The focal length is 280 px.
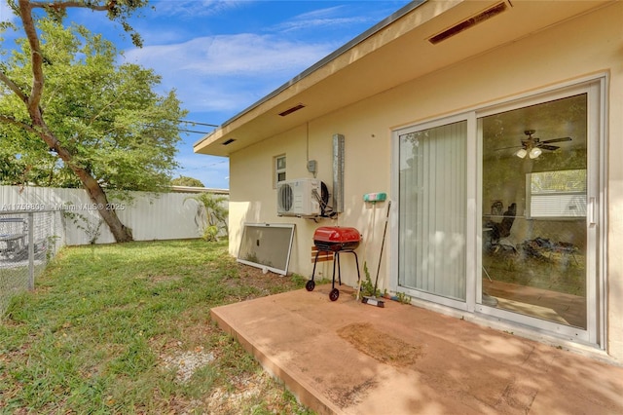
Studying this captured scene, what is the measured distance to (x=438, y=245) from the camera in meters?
3.05

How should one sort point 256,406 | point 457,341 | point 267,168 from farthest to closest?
point 267,168, point 457,341, point 256,406

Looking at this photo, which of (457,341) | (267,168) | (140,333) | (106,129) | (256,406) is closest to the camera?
(256,406)

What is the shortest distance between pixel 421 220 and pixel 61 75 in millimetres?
10255

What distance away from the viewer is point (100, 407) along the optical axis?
1.76 metres

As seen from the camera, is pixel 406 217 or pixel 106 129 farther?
pixel 106 129

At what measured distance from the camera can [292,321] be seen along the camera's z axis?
8.95ft

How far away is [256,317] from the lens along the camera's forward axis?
288cm

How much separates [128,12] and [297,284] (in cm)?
630

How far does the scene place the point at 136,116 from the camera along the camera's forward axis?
28.8ft

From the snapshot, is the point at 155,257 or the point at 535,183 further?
the point at 155,257

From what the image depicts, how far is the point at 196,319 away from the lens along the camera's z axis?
3131 millimetres

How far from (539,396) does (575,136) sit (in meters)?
1.98

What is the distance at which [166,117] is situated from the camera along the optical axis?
32.4 ft

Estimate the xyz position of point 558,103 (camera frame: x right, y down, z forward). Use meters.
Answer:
(2.08, -0.87, 2.32)

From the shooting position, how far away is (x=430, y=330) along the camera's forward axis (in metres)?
2.49

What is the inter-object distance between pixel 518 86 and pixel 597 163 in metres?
0.88

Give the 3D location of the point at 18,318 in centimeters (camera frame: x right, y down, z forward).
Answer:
(-323, 122, 304)

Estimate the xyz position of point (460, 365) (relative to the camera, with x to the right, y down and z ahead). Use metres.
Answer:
(1.05, 1.11, 1.94)

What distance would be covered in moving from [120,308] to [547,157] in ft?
16.1

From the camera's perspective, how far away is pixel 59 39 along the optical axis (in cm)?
823

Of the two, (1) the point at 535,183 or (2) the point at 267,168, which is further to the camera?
(2) the point at 267,168

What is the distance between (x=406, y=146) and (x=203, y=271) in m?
4.33
